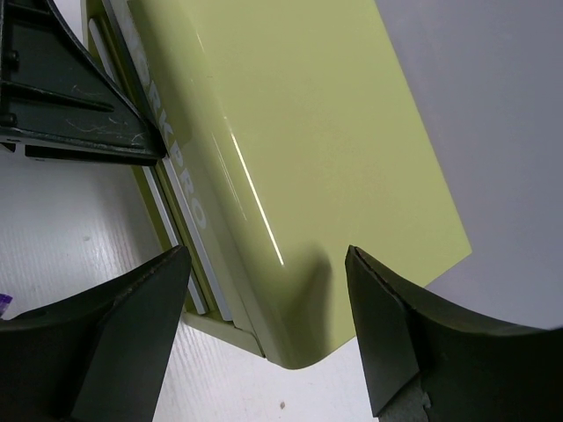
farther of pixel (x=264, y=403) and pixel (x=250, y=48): Pixel (x=264, y=403)
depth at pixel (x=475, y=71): 35.9 centimeters
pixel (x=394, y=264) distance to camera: 18.1 centimeters
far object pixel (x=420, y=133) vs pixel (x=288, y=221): Pixel (x=420, y=133)
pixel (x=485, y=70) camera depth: 35.0 centimeters
